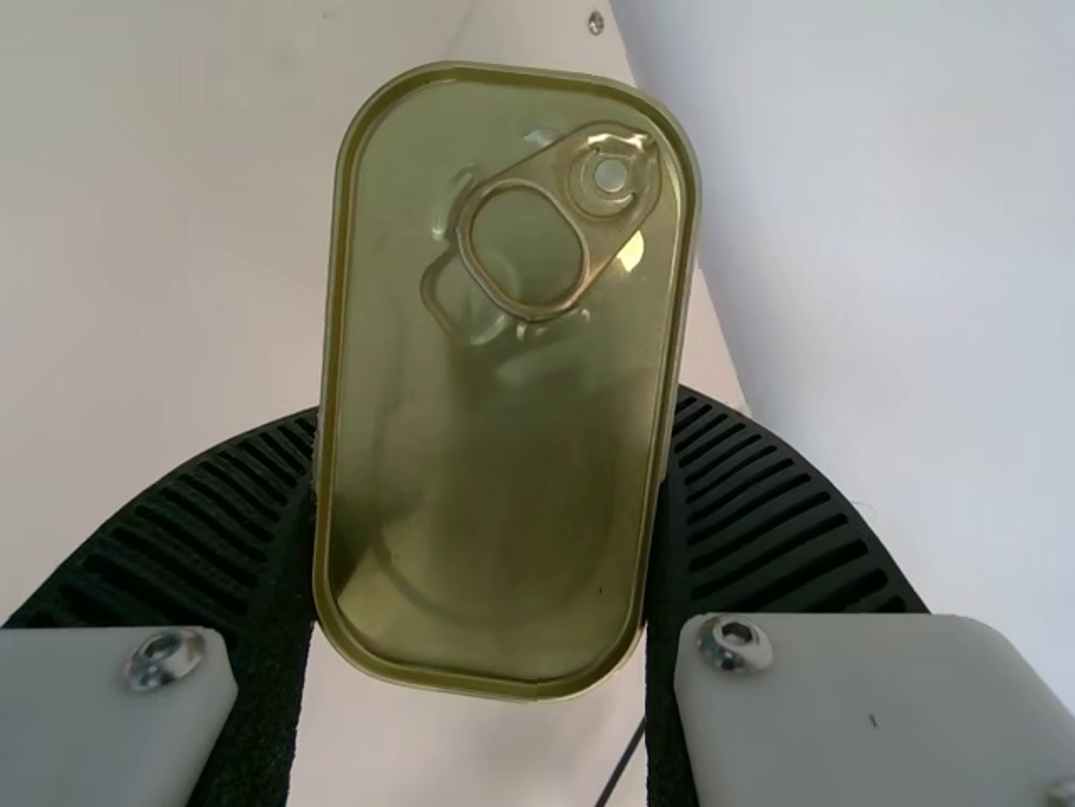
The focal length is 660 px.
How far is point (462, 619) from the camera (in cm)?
10.1
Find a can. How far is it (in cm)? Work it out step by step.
Position in the image: (516, 210)
Opposite edges: (458, 692), (531, 71)
Apparent size = √((531 − 458)² + (692 − 71)²) = 625 px
Real size ≈ 9.4 cm
Depth = focal length × real size ÷ apparent size = 660 × 9.4 ÷ 625 = 9.9 cm
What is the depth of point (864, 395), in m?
0.692
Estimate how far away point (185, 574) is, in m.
0.083
